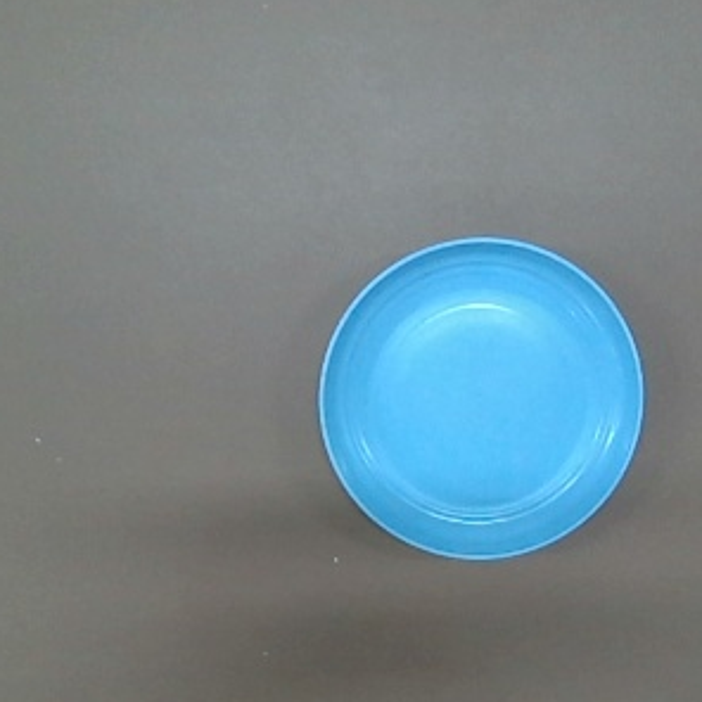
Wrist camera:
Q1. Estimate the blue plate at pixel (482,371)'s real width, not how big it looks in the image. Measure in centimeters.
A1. roughly 19.6 centimeters

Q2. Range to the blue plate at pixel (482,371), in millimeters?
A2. roughly 577 millimeters

